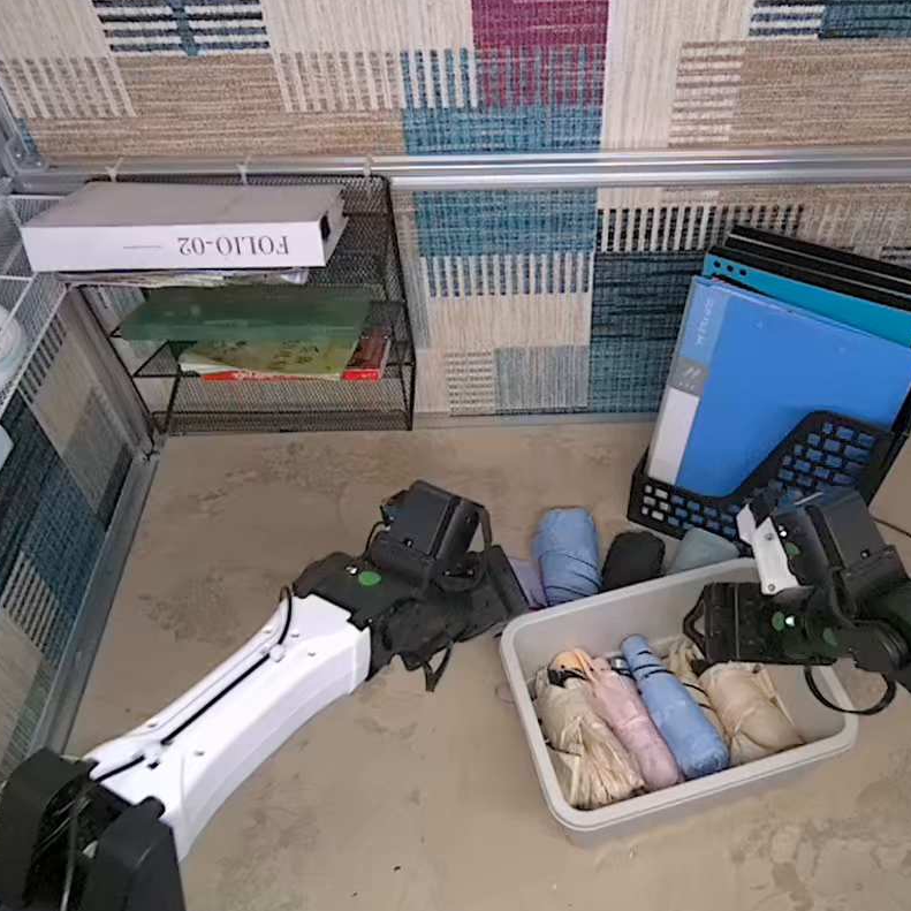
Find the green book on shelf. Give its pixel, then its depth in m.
(160, 313), 0.994 m
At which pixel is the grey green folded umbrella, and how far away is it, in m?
(697, 547), 1.051 m
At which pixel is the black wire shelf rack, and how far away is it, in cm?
(324, 348), 103.8 cm
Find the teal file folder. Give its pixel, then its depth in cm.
(900, 314), 89.3 cm
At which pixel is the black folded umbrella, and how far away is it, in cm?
(634, 555), 106.3 cm
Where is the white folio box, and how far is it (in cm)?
(98, 227), 81.2 cm
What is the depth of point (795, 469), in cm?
93.0
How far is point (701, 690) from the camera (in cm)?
92.4
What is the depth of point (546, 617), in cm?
86.8
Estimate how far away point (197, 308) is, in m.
0.997
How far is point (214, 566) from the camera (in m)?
1.081
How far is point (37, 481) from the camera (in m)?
1.018
